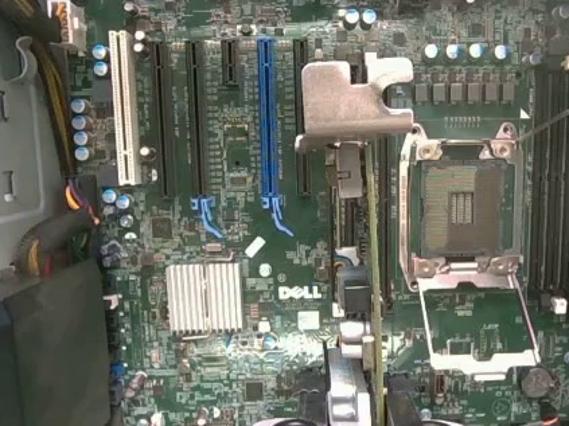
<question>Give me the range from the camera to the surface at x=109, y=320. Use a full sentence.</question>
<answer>The distance between the lens and the surface at x=109, y=320 is 330 millimeters.</answer>
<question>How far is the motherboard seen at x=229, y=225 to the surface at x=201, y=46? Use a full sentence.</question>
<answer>The straight-line distance between the motherboard seen at x=229, y=225 and the surface at x=201, y=46 is 105 millimeters.</answer>
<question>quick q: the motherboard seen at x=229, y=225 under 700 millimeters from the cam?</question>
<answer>Yep</answer>
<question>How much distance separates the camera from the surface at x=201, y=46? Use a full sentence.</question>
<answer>The picture puts the surface at x=201, y=46 at a depth of 311 millimeters.</answer>
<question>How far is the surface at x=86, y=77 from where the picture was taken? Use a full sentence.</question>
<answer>Relative to the camera, the surface at x=86, y=77 sits at a depth of 316 millimeters.</answer>
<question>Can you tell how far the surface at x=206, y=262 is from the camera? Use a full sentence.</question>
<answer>The distance between the lens and the surface at x=206, y=262 is 325 millimeters.</answer>
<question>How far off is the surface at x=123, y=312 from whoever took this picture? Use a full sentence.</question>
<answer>From where the picture was taken, the surface at x=123, y=312 is about 331 millimeters away.</answer>
